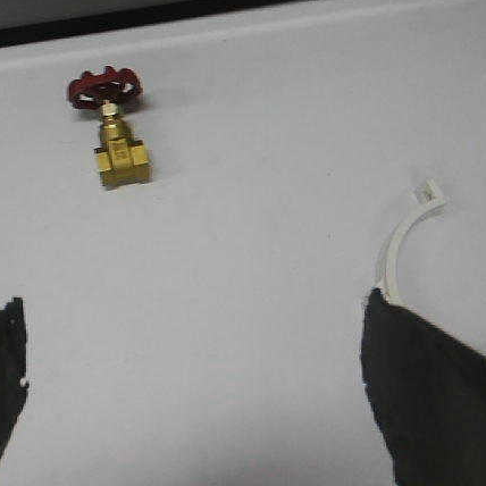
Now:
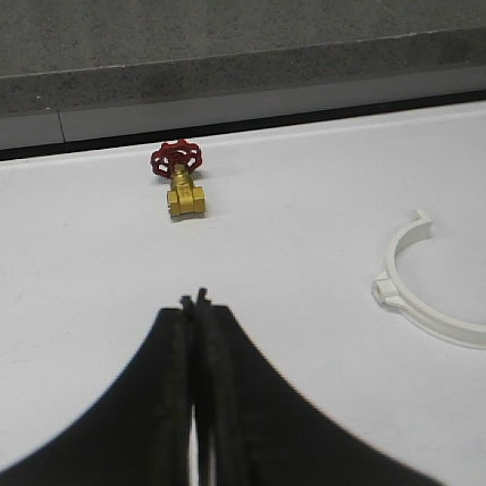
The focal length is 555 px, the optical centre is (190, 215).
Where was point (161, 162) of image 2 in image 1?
[84, 94]
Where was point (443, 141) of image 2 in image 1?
[467, 41]
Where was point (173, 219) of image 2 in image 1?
[105, 187]
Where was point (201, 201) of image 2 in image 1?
[143, 166]
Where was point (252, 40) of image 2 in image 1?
out of view
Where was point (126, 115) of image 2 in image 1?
[24, 1]
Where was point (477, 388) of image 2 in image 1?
hidden
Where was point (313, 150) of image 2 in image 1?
[295, 56]
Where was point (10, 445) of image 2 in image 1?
out of view
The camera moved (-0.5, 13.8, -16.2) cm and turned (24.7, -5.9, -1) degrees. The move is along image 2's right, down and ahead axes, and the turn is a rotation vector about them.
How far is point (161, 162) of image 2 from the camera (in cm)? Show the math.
Match in image 1: (84, 94)
Lens distortion: small
Without the rotation = (84, 94) rotated by (-24.7, 5.9, 1) degrees = (143, 336)
Disparity in y = 336 - 162 = 174 px
Pixels from centre = 336 - 215 = 121 px
Depth = (focal length × move down - pixels from centre × move ahead) / disparity = (555 × 13.8 - 121 × (-16.2)) / 174 = (7659 - (-1960.2)) / 174 = 9619.2 / 174 = 55.3 cm
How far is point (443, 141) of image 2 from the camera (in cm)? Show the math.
Match in image 1: (467, 41)
Lens distortion: small
Without the rotation = (467, 41) rotated by (-24.7, 5.9, 1) degrees = (532, 289)
Disparity in y = 289 - 141 = 148 px
Pixels from centre = 289 - 215 = 74 px
Depth = (focal length × move down - pixels from centre × move ahead) / disparity = (555 × 13.8 - 74 × (-16.2)) / 148 = (7659 - (-1198.8)) / 148 = 8857.8 / 148 = 59.8 cm
